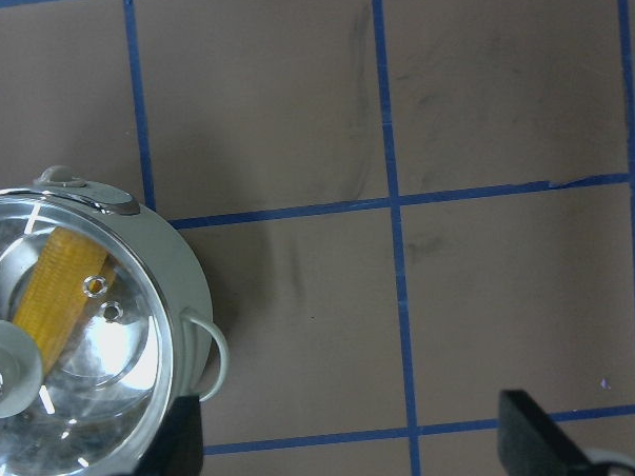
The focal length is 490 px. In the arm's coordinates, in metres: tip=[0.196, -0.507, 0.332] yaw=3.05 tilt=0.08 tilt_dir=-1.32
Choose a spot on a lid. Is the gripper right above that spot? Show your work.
Lid: at (53, 273)
Where the gripper would land: (332, 274)
Error right in the picture ≈ -0.230 m
Error up in the picture ≈ 0.015 m
Picture right, in the arm's axes = (cos(yaw), sin(yaw)) = (cos(3.05), sin(3.05)) = (-0.996, 0.091)
Picture up, in the arm's axes = (-sin(yaw), cos(yaw)) = (-0.091, -0.996)
Move = error right · picture right + error up · picture up = -0.230 · (-0.996, 0.091) + 0.015 · (-0.091, -0.996) = (0.228, -0.036) m
Target = tip + move = (0.196, -0.507) + (0.228, -0.036) = (0.424, -0.543) m
Length of the move = √(0.228² + (-0.036)²) = 0.231 m
Lined up (within 0.02 m)? 0.231 ≥ 0.02, so no
